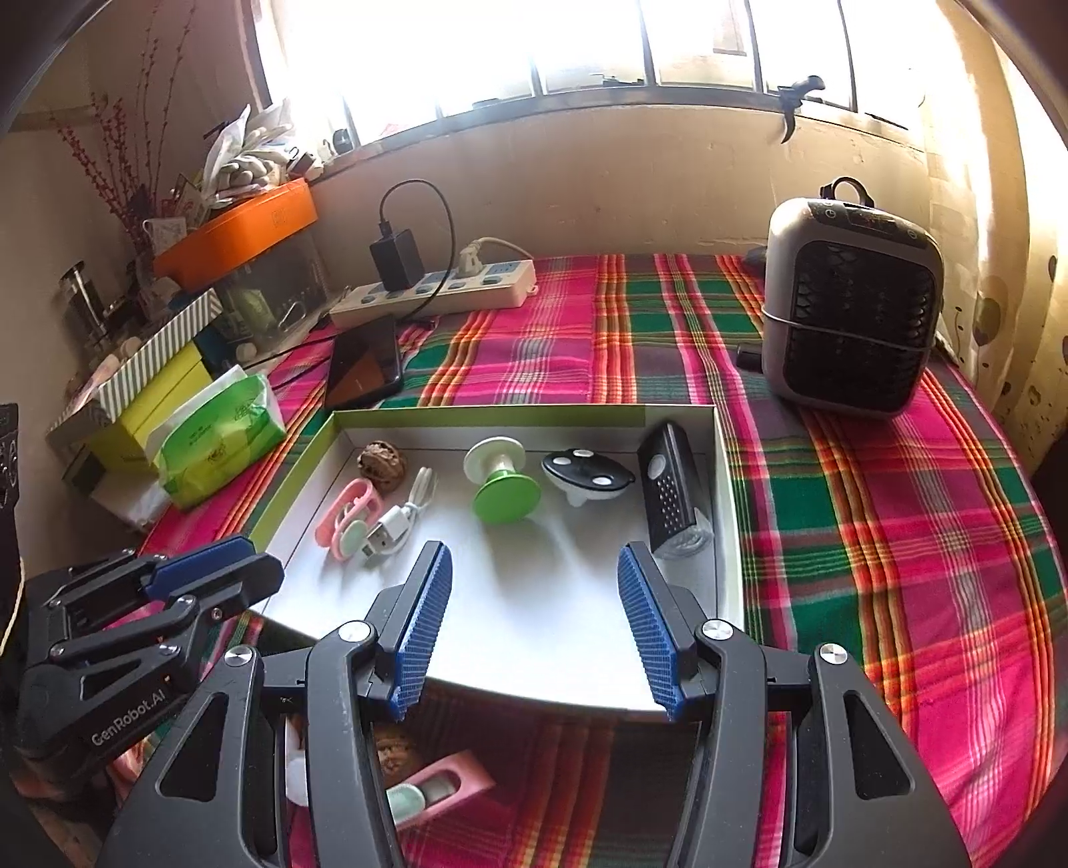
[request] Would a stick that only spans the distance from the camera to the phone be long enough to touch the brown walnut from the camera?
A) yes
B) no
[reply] A)
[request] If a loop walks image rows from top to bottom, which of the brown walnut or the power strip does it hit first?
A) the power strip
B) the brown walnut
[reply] A)
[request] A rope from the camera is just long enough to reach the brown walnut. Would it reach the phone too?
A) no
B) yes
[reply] A)
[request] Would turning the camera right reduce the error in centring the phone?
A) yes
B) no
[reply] B)
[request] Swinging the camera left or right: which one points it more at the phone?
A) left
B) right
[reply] A)
